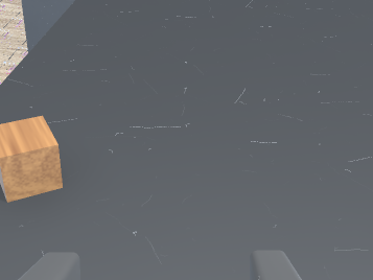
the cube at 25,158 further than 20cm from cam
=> yep
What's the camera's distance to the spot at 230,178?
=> 35.4cm
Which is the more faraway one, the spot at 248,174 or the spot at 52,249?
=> the spot at 248,174
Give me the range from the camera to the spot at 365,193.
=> 34.9cm
